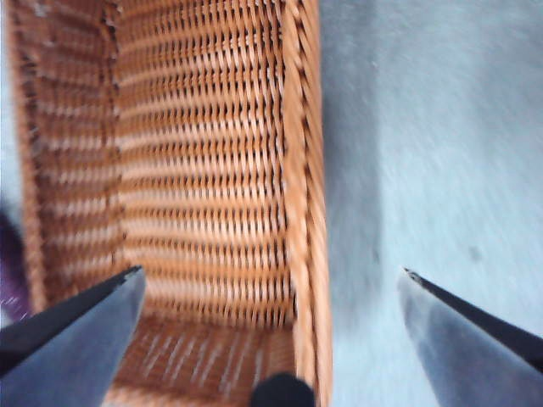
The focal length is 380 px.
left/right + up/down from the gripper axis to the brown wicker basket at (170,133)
You'd move 7.0 cm left and 2.4 cm up.

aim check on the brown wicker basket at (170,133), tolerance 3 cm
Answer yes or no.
No.

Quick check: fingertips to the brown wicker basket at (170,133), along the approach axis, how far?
13.5 cm ahead.

